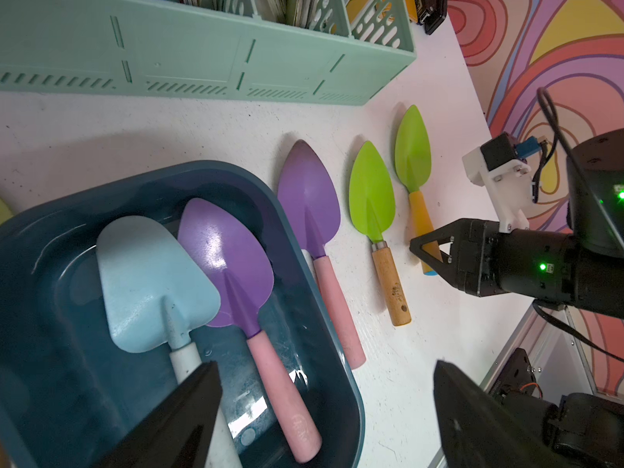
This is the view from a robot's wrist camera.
- the dark teal storage box at [64, 392] left/right of gripper: left
- the purple shovel at [220, 244] lateral offset (cm; use signs: + is right): -8.8
- side offset the light blue shovel at [160, 295] (cm; positive means right): -12.3
- Tool tip up/down in camera frame to the dark teal storage box at [64, 392]: down
- jaw tip to the pink handle at [335, 301] distance (cm): 16.5
- depth to the purple shovel at [220, 244] (cm): 22.1
